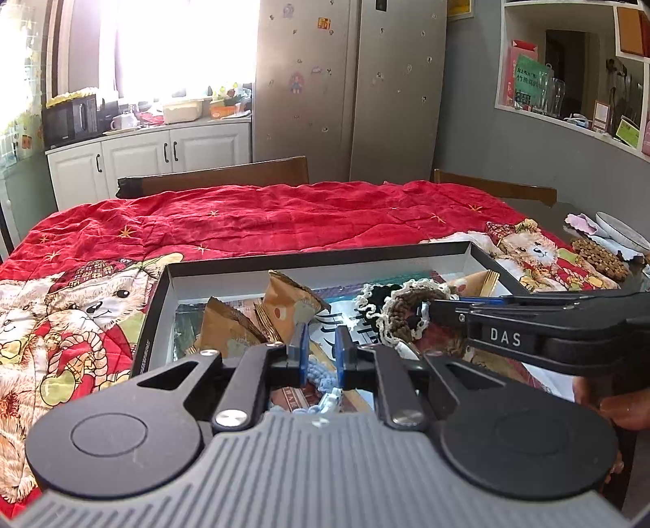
How far is the brown crocheted coaster located at column 401, row 314 from me, looking through this camera? A rough figure will do. Answer in a sentence.
That's 219 millimetres.
Distance of the red cloth located at column 264, row 219 from the lens? A rough figure will do. Tell me briefly.
Depth: 404 millimetres.
Is the shallow black box located at column 325, row 261 or point column 293, row 201 the nearer one? Answer in a sentence.
It looks like the shallow black box located at column 325, row 261 is nearer.
Depth check: which is nearer the camera, point column 347, row 105 or point column 92, row 292? Answer in a sentence.
Point column 92, row 292 sits closer.
